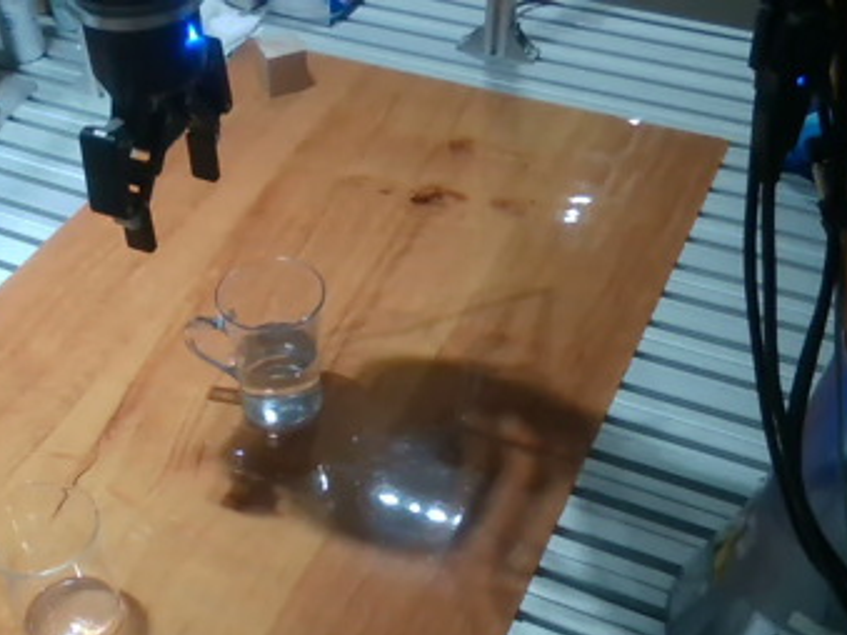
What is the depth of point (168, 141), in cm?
77.9
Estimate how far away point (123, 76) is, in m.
0.718
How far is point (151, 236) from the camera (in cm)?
79.7
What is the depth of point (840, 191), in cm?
50.9
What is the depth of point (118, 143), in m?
0.725
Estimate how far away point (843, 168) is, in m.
0.505
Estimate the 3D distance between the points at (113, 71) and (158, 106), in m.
0.044
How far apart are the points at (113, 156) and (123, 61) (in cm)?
5.8
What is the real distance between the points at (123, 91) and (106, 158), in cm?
4.4
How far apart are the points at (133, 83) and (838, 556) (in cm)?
51.0
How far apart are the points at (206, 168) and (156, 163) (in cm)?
9.7
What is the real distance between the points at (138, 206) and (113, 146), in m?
0.055
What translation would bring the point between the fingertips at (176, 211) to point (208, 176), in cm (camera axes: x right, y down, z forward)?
2.2, -3.1, 2.1
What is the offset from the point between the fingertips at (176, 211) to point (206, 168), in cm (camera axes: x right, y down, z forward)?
2.0, -3.5, 1.7
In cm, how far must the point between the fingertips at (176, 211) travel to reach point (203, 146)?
5.2
